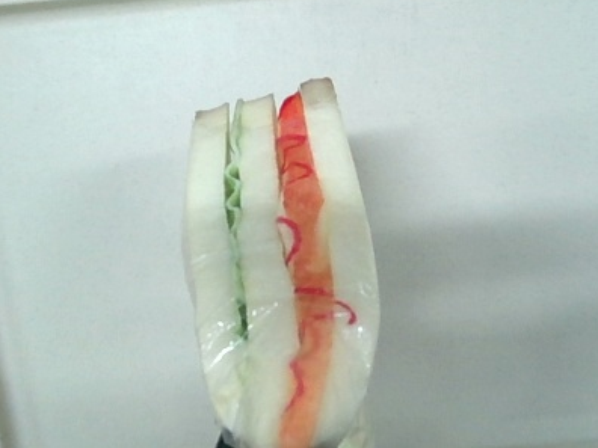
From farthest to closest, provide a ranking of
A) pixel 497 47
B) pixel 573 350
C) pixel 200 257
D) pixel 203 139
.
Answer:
1. pixel 573 350
2. pixel 497 47
3. pixel 203 139
4. pixel 200 257

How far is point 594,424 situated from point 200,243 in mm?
254

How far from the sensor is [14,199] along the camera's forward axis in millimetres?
294

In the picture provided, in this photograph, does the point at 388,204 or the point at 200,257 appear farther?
the point at 388,204

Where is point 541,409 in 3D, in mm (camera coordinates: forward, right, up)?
(300, 128, -98)

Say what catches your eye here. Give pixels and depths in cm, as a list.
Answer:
- tray (570, 172): 28.1 cm
- sandwich (283, 323): 14.2 cm

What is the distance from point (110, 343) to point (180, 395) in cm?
4.5

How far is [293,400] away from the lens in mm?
132

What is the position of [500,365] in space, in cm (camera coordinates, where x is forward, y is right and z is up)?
(29.7, 10.5, -7.4)

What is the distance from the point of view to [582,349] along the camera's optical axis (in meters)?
0.29

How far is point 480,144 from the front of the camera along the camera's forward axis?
28.1 cm

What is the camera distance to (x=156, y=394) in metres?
0.31

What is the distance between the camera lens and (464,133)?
28.0 cm

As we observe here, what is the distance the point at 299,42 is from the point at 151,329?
0.16m

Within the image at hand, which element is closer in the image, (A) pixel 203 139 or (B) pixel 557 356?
(A) pixel 203 139

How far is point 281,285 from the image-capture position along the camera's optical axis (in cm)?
14.7

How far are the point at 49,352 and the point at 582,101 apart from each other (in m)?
0.29

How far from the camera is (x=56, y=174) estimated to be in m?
0.29
